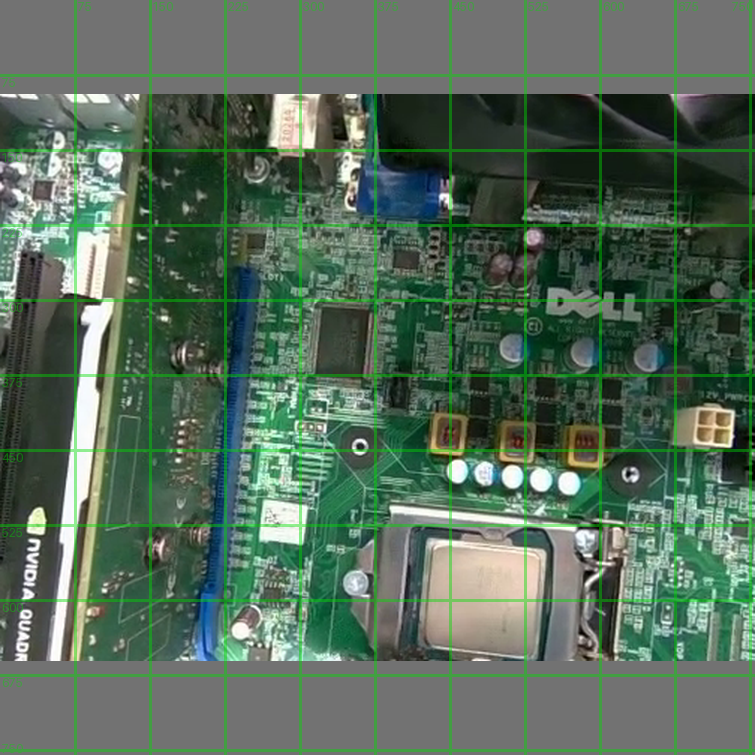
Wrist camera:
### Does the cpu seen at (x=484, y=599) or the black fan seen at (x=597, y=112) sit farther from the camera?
the cpu

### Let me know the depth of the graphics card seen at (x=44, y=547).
roughly 10 cm

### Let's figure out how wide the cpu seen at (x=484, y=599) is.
roughly 3 cm

